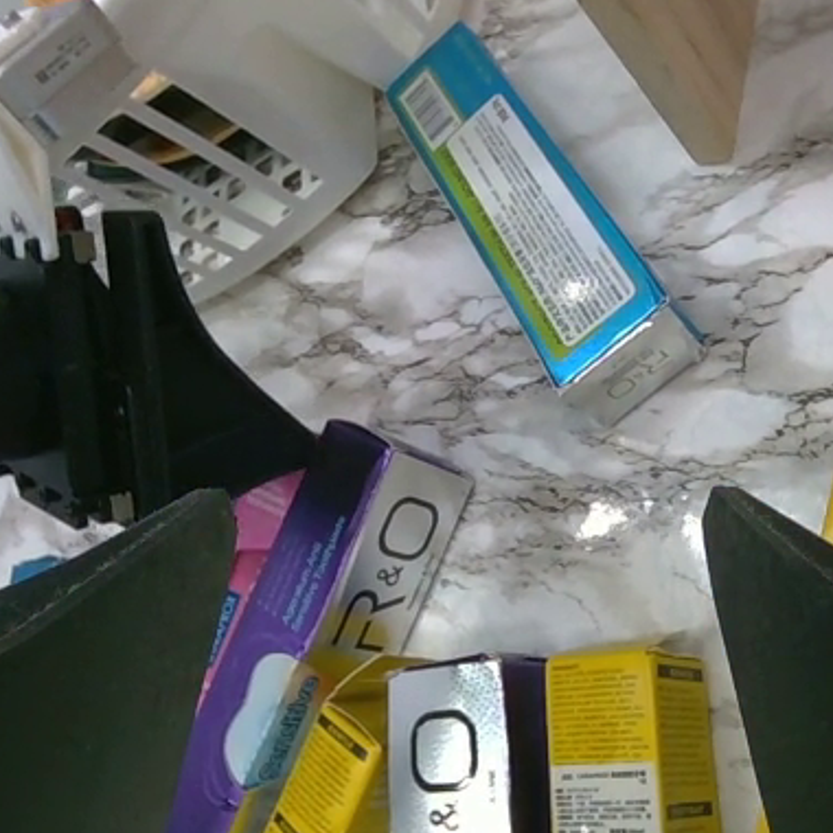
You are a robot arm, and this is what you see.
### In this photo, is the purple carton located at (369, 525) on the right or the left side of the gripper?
left

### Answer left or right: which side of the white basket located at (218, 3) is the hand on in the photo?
right

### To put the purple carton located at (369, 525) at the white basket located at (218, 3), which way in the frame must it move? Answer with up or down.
up

